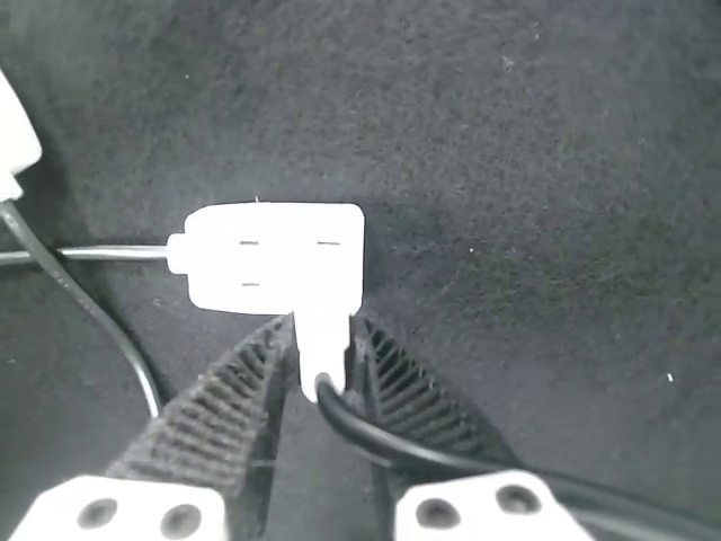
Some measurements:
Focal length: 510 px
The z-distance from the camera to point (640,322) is 6 inches.
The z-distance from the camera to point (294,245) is 5 inches.
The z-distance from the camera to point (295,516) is 7 inches.
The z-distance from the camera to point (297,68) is 6 inches.
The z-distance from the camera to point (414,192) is 6 inches.
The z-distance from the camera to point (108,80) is 6 inches.
